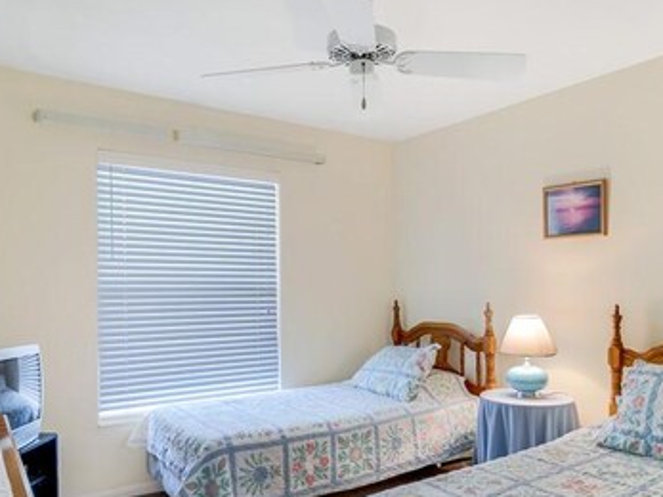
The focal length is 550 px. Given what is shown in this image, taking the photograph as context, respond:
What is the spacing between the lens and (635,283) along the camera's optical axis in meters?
3.05

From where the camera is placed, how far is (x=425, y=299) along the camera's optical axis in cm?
441

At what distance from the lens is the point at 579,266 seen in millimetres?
3321

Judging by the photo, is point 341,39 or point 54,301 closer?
point 341,39

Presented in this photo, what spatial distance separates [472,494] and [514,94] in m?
2.58

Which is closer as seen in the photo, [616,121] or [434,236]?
[616,121]

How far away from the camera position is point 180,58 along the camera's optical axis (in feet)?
9.99

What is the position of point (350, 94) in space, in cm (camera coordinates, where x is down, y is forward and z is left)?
(-96, 359, -13)

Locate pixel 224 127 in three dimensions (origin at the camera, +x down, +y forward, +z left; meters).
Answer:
(-0.83, 3.94, 0.74)

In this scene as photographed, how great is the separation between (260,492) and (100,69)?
251 cm

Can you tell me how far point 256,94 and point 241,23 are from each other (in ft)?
3.18

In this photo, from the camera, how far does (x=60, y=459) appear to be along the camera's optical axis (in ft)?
10.4

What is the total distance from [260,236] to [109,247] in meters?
1.06

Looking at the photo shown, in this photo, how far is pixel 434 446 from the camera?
3.43 meters

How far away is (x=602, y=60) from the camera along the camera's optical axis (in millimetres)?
3045

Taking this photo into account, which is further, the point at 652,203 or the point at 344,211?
the point at 344,211

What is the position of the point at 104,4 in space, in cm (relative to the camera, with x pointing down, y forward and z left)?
(-104, 251, 98)

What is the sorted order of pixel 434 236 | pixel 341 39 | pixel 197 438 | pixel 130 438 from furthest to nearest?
1. pixel 434 236
2. pixel 130 438
3. pixel 197 438
4. pixel 341 39

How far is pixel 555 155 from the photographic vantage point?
11.5ft

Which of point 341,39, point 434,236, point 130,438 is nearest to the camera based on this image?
point 341,39

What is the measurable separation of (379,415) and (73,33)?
261 centimetres

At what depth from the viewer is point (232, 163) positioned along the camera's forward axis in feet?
13.0

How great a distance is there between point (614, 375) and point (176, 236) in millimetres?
2841
